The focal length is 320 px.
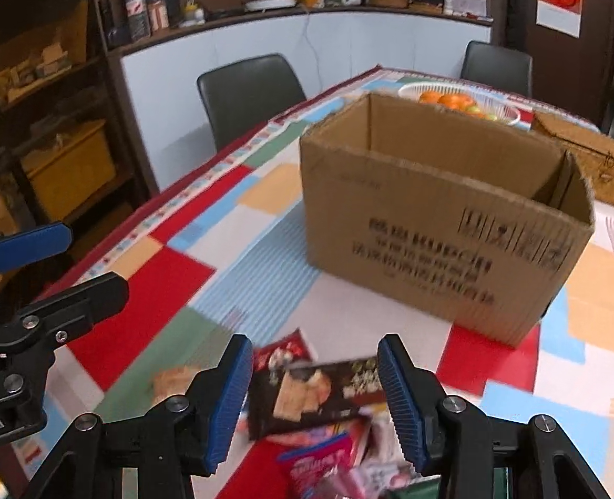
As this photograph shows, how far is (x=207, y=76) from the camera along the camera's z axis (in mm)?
807

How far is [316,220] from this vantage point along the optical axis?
0.967 ft

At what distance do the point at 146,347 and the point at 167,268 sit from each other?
11.0 cm

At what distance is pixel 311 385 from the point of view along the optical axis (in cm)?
23.1

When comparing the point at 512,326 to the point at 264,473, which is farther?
the point at 512,326

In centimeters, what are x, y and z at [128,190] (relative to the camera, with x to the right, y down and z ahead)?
(-73.4, -24.3, 117.0)

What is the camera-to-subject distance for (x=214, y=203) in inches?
18.10

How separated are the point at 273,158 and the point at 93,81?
49.62 inches

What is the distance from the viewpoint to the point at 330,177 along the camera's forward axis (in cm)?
25.1

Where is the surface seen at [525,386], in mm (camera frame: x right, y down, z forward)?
(193, 121, 220)

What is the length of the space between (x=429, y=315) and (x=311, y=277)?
0.126 metres

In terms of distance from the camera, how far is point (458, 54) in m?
1.516

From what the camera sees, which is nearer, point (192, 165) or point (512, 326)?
point (512, 326)

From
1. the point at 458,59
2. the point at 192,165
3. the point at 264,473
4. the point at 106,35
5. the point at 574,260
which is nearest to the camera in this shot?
the point at 574,260

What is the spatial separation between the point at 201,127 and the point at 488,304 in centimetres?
116.7

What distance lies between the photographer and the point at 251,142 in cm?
59.7

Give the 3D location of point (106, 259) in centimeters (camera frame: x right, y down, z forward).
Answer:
(-27.7, 1.3, 38.7)

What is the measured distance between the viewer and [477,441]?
2.33 inches

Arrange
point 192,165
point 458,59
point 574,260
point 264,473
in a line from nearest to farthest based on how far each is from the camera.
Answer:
point 574,260
point 264,473
point 192,165
point 458,59

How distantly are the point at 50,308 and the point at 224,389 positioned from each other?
0.239ft

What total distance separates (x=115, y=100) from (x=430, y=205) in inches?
43.46

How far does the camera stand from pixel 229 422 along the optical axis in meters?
0.084

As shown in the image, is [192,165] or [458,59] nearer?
[192,165]
